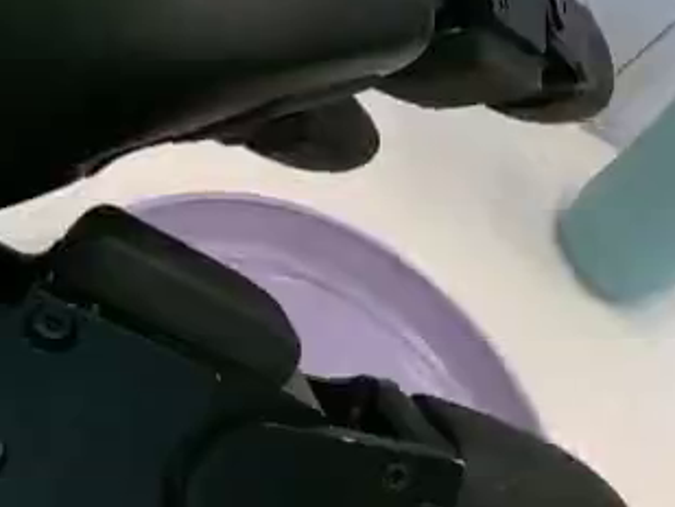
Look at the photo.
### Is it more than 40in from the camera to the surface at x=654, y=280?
no

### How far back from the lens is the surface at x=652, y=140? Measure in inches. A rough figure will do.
about 16in

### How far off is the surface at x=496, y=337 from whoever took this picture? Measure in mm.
about 371mm

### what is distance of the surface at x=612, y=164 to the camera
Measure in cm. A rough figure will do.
about 43cm

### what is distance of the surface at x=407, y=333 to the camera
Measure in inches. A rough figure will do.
about 13in

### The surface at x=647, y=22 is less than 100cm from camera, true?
yes

